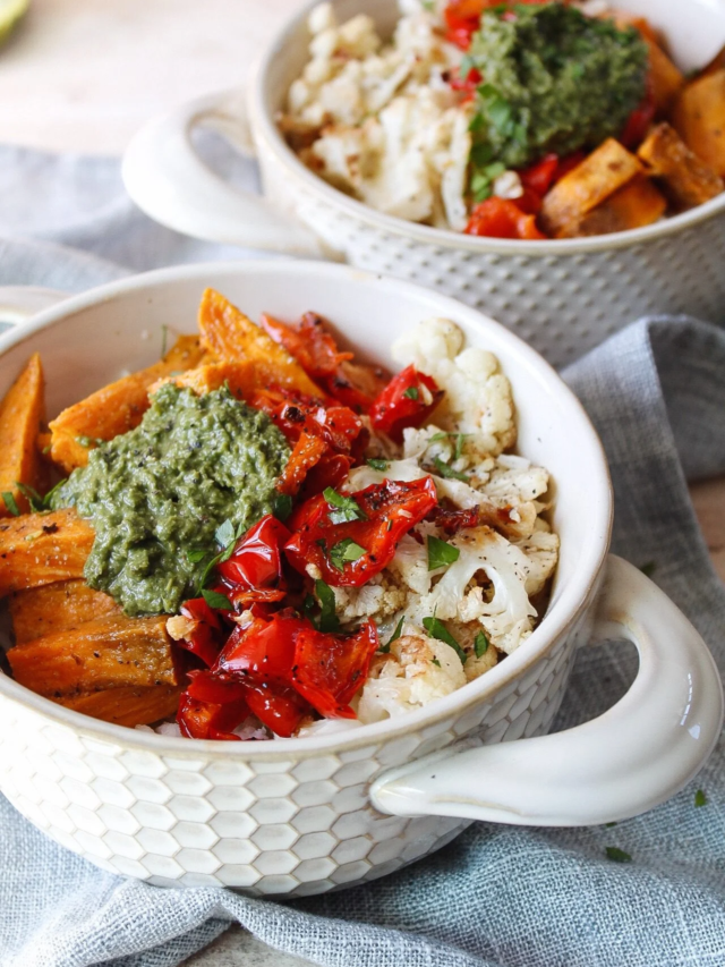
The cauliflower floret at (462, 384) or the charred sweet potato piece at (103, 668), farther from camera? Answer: The cauliflower floret.
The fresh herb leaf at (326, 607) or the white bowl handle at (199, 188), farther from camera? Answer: The white bowl handle.
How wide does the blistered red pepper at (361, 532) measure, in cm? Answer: Approx. 1.9 centimetres.
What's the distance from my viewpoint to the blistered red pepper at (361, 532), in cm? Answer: Approx. 36.1 centimetres.
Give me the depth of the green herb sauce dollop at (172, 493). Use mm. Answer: Approx. 367 millimetres.
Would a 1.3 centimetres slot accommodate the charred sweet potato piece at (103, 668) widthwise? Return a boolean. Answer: False
